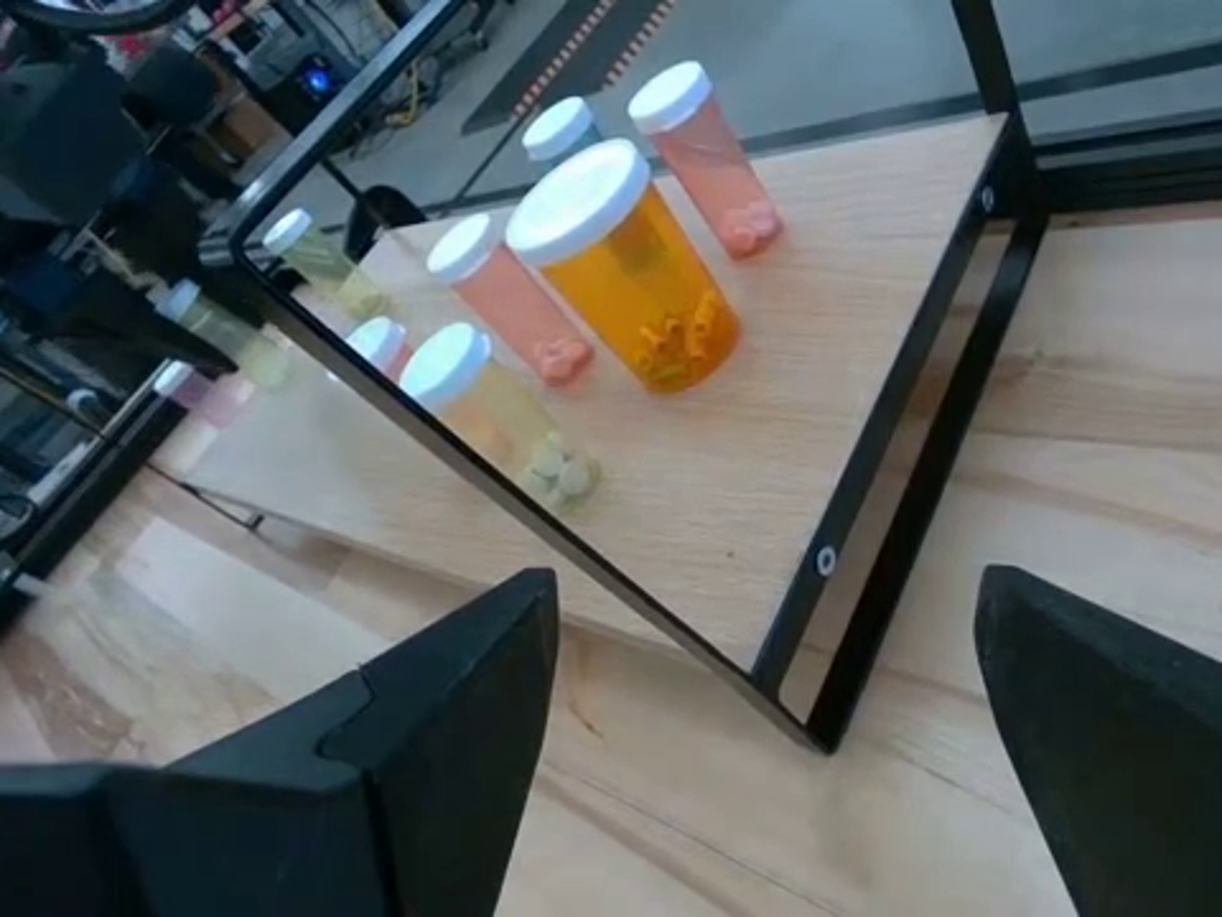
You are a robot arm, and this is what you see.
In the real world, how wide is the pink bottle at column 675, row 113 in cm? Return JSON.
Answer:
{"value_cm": 2}
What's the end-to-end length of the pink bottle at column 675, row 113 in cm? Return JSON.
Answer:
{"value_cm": 6}
